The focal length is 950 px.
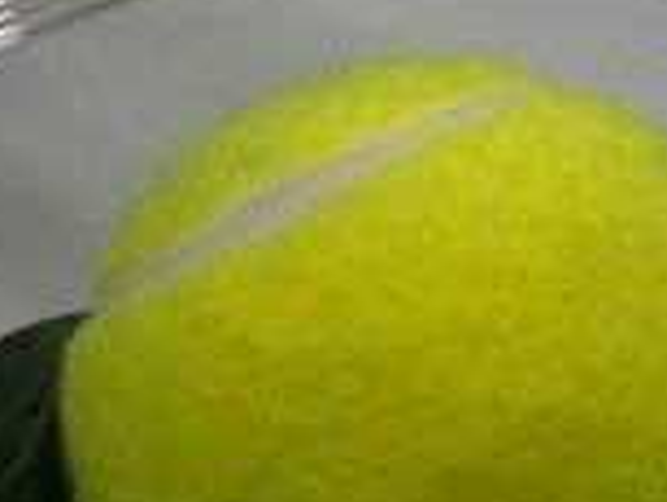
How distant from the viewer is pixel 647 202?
6.2cm

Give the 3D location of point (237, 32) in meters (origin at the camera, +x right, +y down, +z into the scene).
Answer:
(-0.029, -0.065, 0.295)

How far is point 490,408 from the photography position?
0.049 m

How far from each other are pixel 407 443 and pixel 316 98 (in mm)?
31

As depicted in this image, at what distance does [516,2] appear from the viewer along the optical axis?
1.023 feet

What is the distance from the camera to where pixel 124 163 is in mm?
236

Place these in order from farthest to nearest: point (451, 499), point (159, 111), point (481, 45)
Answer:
point (481, 45), point (159, 111), point (451, 499)

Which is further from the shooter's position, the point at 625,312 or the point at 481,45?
the point at 481,45

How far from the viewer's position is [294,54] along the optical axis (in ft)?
0.927

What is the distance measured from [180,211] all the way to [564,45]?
9.52 inches

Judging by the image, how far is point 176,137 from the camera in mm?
245

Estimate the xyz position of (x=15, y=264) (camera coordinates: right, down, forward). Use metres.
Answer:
(-0.068, 0.003, 0.204)

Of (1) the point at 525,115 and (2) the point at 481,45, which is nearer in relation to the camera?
(1) the point at 525,115

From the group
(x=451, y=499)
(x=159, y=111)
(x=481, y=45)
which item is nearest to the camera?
(x=451, y=499)

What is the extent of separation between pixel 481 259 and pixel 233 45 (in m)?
0.243

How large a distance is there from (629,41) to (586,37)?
13mm

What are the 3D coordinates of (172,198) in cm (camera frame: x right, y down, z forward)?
(-1.1, -0.4, 6.8)

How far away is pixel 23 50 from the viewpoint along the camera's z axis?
285 millimetres

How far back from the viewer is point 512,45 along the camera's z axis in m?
0.288

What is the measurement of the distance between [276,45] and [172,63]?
3.1 centimetres

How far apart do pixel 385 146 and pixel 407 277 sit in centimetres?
1.3

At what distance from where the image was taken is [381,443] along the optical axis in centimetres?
4.9

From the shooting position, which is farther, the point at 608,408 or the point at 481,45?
the point at 481,45
